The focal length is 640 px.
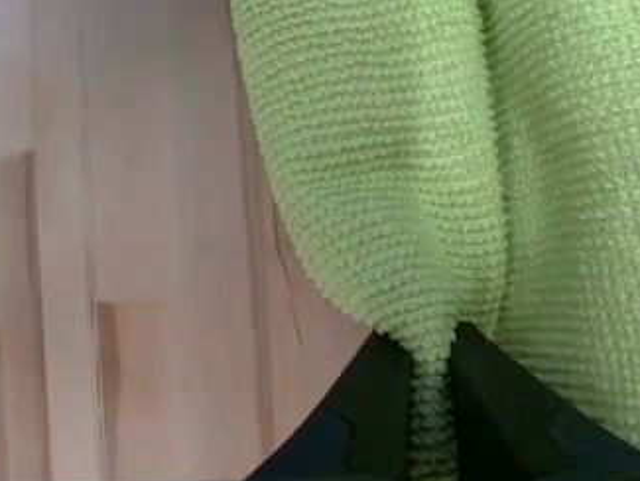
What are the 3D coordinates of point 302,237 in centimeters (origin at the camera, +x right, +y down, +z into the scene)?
(-0.3, 0.0, 11.3)

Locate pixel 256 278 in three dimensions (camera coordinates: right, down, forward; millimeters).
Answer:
(-15, 9, 155)

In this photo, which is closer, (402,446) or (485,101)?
(402,446)

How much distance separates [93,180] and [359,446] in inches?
6.65

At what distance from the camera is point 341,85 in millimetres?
108

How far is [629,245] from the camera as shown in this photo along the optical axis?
0.296 ft

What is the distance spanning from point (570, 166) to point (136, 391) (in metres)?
0.14

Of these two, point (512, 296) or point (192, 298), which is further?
point (192, 298)

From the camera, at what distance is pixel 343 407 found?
2.95 inches

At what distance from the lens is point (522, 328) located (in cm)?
10.4

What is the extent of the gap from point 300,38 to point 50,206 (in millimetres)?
154

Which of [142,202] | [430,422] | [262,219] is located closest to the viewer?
[430,422]

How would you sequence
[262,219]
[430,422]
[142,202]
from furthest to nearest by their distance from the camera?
[142,202], [262,219], [430,422]

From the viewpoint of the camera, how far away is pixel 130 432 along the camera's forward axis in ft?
0.65

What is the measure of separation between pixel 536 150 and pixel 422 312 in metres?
0.03

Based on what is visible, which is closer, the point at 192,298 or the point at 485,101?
the point at 485,101

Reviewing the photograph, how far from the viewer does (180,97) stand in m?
0.18

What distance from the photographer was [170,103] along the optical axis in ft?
0.59

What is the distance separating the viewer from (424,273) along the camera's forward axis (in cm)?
10.0

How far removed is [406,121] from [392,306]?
0.03 m

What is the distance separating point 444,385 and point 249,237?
7.9cm

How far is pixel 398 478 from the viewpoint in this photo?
0.06 m

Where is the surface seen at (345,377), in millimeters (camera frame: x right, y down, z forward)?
(4, 18, 84)
